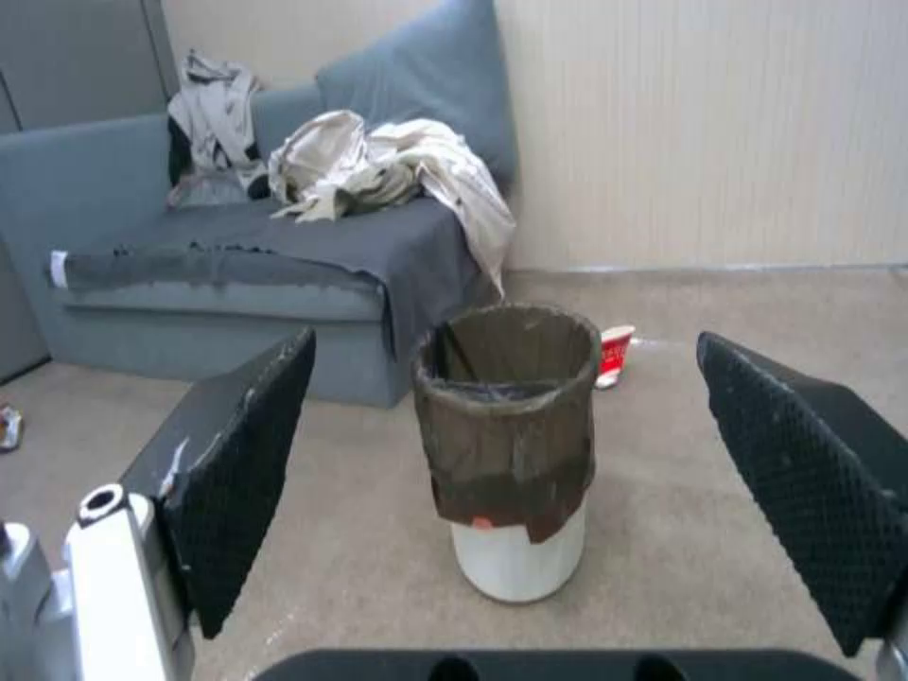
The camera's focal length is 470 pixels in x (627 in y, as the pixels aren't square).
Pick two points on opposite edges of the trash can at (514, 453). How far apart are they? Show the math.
Physical size ≈ 21.5 cm
Edge pixels: (424, 449), (593, 457)
Size in pixels = √((593 - 424)² + (457 - 449)²) = 169 px
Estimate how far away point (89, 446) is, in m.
1.107
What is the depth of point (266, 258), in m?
1.034
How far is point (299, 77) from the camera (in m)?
1.711
